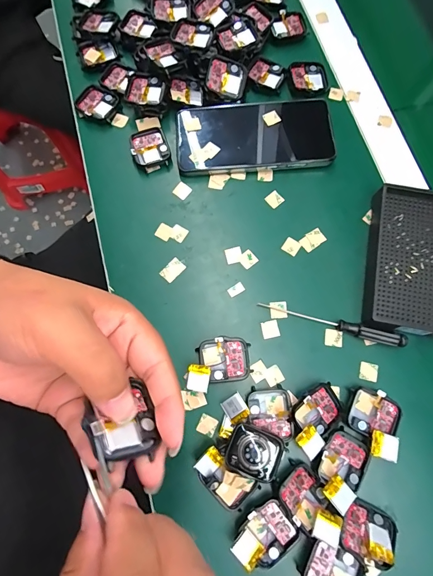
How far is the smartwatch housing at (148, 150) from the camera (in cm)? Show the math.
Opposite edges: (136, 132), (150, 172)
Physical size ≈ 4.4 cm
Apparent size = √((150 - 136)² + (172 - 132)²) = 42 px
Focal length ≈ 330 px
Distance from the camera = focal length × physical size / apparent size = 330 × 4.4 / 42 = 34.6 cm
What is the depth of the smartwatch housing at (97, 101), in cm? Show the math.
Opposite edges: (78, 97), (116, 111)
Physical size ≈ 4.5 cm
Apparent size = √((116 - 78)² + (111 - 97)²) = 40 px
Distance from the camera = focal length × physical size / apparent size = 330 × 4.5 / 40 = 37.1 cm
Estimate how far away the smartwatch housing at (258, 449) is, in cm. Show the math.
Opposite edges: (228, 442), (280, 462)
Physical size ≈ 4.4 cm
Apparent size = √((280 - 228)² + (462 - 442)²) = 56 px
Distance from the camera = focal length × physical size / apparent size = 330 × 4.4 / 56 = 25.9 cm
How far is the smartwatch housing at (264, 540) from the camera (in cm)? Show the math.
Opposite edges: (236, 558), (288, 517)
Physical size ≈ 5.1 cm
Apparent size = √((288 - 236)² + (558 - 517)²) = 66 px
Distance from the camera = focal length × physical size / apparent size = 330 × 5.1 / 66 = 25.5 cm
